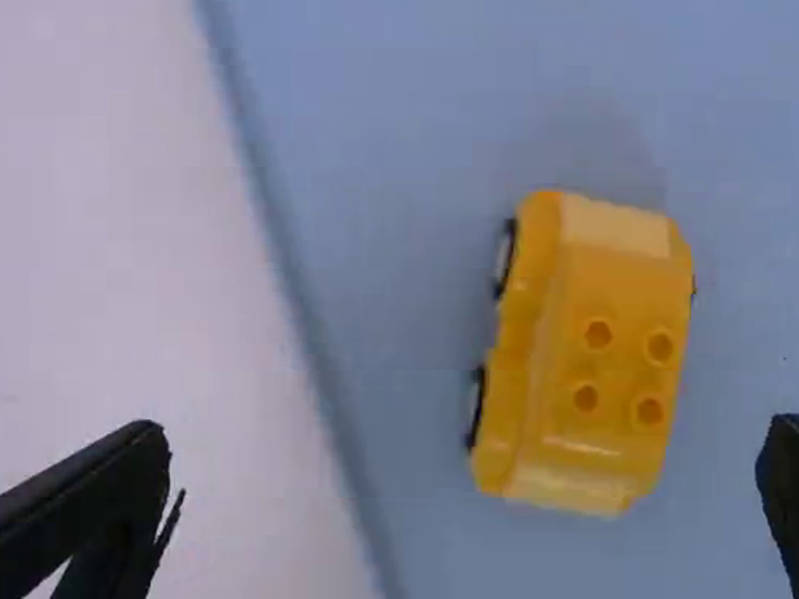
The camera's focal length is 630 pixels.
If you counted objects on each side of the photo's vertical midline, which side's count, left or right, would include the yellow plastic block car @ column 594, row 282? right
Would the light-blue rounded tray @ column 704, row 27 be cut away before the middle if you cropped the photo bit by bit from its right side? yes
